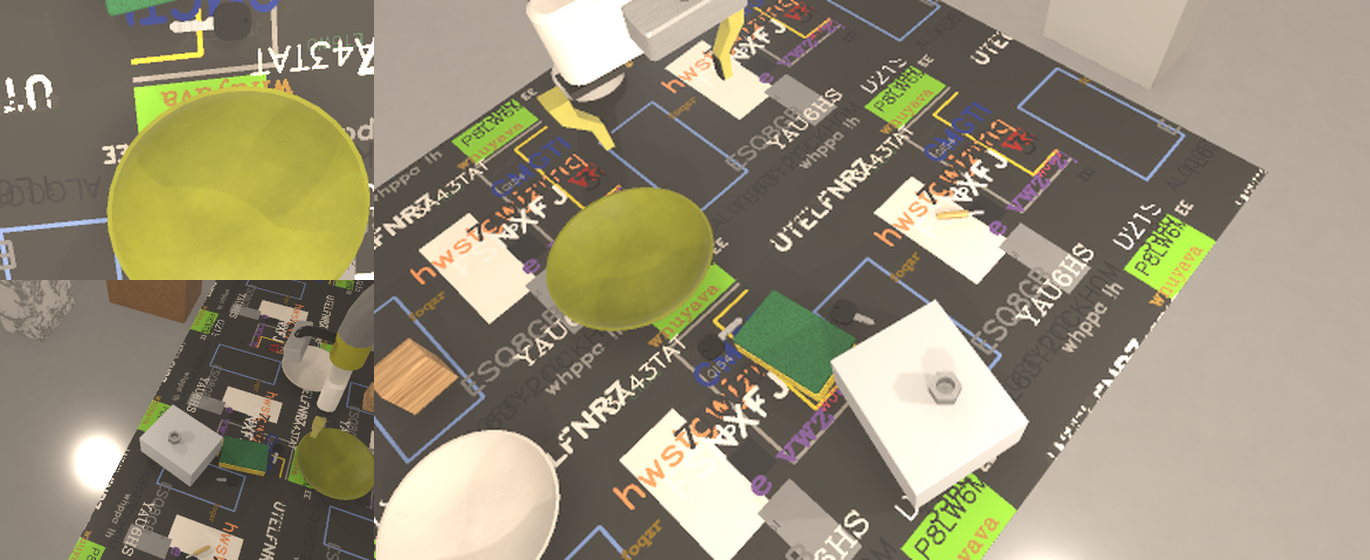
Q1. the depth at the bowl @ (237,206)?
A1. 42.4 centimeters

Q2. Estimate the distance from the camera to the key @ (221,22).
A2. 38.1 centimeters

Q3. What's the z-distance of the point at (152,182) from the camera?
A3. 40.4 centimeters

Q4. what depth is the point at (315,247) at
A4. 42.2 centimeters

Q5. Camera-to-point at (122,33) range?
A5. 37.9 centimeters

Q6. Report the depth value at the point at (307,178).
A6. 41.7 centimeters

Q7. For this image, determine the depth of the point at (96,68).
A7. 38.4 centimeters

